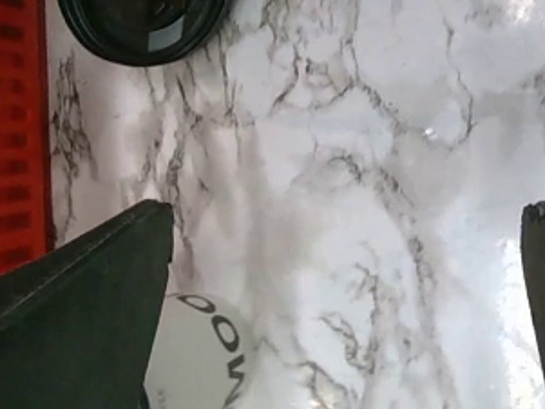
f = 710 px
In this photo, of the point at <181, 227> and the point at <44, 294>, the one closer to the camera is the point at <44, 294>.
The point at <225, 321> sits 35.7 cm from the camera.
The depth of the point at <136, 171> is 39.9 cm.
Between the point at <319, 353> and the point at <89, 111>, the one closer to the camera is the point at <319, 353>.
